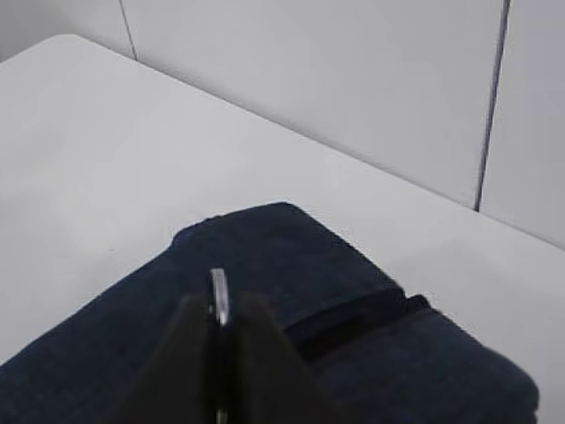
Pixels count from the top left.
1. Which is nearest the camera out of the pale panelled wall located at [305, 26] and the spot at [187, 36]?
Pretty sure it's the pale panelled wall located at [305, 26].
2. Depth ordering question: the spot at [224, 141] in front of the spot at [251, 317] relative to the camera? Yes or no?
No
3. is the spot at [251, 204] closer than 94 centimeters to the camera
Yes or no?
Yes
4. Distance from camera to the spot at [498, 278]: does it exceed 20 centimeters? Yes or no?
Yes
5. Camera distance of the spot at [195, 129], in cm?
About 61.9 centimeters from the camera.
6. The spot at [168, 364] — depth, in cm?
It's 9.3 centimeters away.
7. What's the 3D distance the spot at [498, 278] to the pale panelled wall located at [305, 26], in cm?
Roughly 23.4 centimeters.
